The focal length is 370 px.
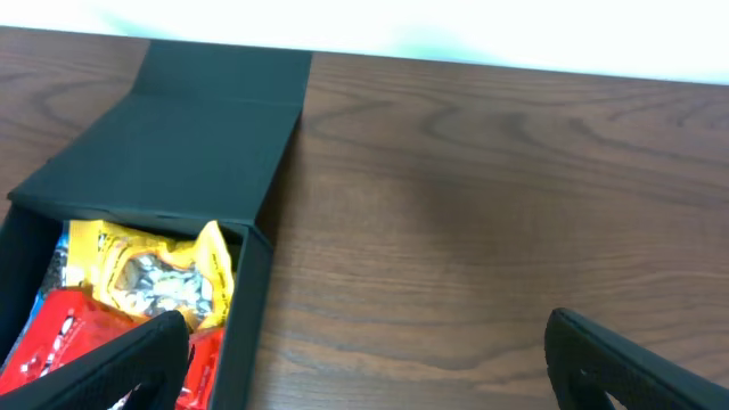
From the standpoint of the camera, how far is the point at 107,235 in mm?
305

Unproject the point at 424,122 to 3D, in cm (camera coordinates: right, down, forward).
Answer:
(7.0, -9.0, 41.1)

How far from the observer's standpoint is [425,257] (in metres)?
0.358

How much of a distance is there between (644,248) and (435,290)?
0.702 feet

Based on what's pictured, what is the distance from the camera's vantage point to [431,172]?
39.0 cm

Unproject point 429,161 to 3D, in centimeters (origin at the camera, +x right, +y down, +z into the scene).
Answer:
(7.3, -4.5, 39.4)

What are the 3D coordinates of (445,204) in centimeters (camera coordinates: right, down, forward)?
(8.7, 0.1, 37.7)

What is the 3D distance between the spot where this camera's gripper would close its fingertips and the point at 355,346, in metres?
0.253

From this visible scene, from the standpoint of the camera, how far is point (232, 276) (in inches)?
11.34

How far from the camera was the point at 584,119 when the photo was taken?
0.414m

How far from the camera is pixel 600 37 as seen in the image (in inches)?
15.85

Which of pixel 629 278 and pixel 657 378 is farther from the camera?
pixel 629 278

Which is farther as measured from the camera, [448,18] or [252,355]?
[448,18]

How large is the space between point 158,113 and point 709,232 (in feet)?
1.896

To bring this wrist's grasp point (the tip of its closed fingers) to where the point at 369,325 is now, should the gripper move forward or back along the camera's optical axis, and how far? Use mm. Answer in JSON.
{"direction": "forward", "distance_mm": 242}

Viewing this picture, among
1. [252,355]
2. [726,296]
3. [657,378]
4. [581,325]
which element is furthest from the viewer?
[726,296]

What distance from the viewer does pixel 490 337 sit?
333 millimetres

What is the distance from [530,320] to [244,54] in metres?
0.424

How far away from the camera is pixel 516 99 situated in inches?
16.61

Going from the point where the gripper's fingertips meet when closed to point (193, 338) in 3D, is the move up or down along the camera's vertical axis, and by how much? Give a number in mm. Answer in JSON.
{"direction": "down", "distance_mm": 63}

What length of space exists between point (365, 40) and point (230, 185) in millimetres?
246

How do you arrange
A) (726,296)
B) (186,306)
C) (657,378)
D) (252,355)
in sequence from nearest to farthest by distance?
(657,378)
(186,306)
(252,355)
(726,296)

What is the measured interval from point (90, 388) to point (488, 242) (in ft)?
1.132

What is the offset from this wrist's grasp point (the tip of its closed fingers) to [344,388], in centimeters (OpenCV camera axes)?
(-1.4, 12.6, 22.3)

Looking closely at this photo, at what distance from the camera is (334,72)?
17.11 inches

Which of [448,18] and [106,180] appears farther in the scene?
[448,18]

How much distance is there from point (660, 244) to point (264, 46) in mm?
488
